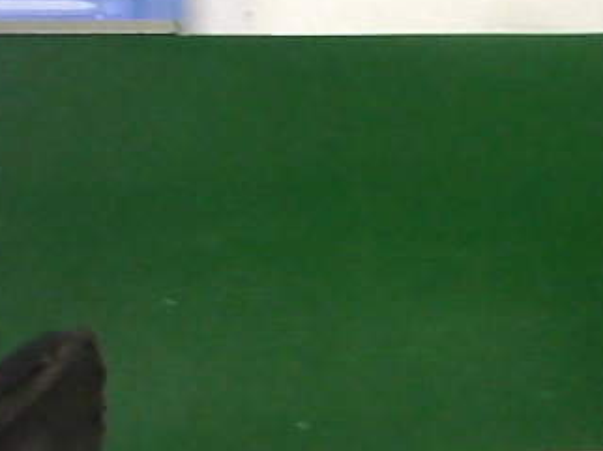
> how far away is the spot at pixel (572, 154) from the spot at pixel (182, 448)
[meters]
0.157 m
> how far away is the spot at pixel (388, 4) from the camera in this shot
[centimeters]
41.3 cm
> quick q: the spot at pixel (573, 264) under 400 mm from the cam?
yes
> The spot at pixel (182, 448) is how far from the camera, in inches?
10.4 in
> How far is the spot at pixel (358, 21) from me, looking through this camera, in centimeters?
40.9 cm
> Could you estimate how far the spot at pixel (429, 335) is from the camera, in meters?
0.279 m
